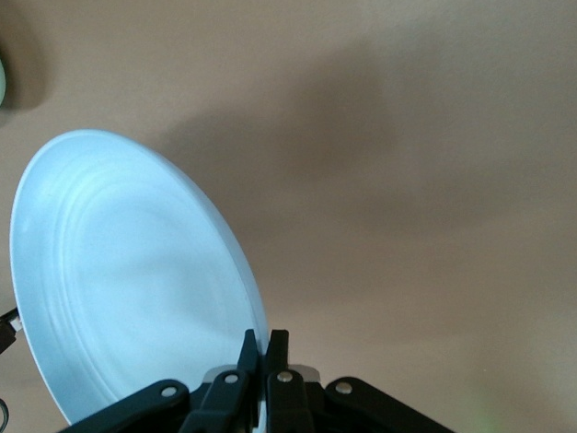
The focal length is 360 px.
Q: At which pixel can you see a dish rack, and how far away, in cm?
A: I don't see any dish rack in this image.
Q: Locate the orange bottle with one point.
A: I can't see the orange bottle here.
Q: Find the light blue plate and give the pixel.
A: (132, 283)
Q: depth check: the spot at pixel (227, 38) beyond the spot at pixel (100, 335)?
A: Yes.
